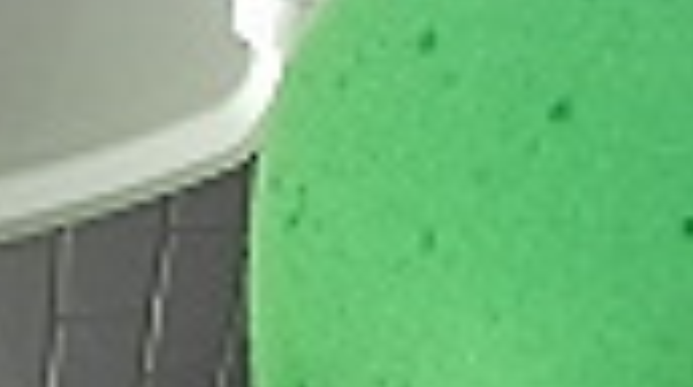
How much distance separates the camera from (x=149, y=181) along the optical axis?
0.22 metres

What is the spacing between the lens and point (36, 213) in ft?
0.71

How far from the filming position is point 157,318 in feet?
2.04

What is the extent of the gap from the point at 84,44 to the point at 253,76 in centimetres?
4.6

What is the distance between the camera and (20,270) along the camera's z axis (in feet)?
1.78

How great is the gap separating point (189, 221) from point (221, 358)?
6.34 inches

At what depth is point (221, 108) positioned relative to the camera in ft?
0.74

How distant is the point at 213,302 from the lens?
0.64 m

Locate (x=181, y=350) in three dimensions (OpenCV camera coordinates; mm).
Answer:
(-145, 142, 652)

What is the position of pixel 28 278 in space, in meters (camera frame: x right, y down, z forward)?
(-0.227, 0.063, 0.547)

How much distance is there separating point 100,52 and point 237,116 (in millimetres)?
41

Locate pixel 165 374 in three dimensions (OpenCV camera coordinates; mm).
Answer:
(-161, 165, 658)

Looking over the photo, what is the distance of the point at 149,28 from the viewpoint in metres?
0.21

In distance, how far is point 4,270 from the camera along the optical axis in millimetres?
535

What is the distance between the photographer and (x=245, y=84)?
0.740 ft
